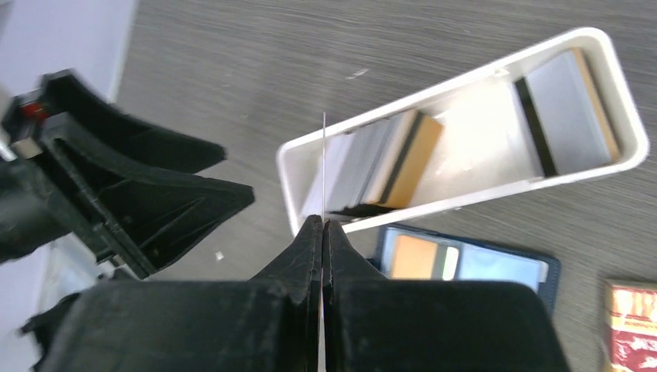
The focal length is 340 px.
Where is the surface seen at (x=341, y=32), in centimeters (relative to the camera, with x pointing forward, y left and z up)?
(37.2, -1.2, 17.3)

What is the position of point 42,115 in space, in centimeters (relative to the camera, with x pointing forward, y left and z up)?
(17.7, 15.3, 3.8)

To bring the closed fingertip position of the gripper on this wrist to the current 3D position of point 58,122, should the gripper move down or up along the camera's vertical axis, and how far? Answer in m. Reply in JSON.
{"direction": "up", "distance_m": 0.046}

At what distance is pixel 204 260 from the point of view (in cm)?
46.4

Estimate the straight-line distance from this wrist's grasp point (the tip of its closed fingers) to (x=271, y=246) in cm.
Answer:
27.7

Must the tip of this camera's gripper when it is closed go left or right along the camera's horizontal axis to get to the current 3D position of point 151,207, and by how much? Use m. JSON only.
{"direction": "left", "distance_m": 0.101}

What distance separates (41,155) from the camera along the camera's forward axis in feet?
0.52

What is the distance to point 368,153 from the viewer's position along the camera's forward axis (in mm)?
296

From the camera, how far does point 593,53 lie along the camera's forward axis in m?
0.23

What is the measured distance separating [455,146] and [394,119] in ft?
0.24

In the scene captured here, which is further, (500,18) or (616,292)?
(500,18)

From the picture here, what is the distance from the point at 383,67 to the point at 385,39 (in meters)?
0.03

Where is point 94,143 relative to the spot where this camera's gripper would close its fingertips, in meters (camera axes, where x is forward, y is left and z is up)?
(0.014, 0.113, 0.038)

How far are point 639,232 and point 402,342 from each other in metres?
0.32

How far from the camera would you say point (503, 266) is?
11.10 inches

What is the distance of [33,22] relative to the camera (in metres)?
0.49

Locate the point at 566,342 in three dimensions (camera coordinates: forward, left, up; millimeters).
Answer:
(275, -196, -128)

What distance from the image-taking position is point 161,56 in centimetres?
51.2

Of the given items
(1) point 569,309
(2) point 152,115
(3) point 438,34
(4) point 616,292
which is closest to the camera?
(4) point 616,292

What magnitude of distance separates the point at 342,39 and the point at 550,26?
0.646 ft

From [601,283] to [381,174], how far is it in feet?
0.64

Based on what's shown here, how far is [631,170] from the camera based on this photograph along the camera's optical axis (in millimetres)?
257

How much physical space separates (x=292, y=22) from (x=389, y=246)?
28.8cm

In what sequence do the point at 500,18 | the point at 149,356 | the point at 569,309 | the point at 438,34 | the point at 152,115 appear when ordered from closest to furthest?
the point at 149,356 < the point at 569,309 < the point at 500,18 < the point at 438,34 < the point at 152,115

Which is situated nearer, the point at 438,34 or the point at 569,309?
the point at 569,309

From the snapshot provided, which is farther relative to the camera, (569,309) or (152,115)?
(152,115)

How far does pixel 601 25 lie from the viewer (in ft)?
0.87
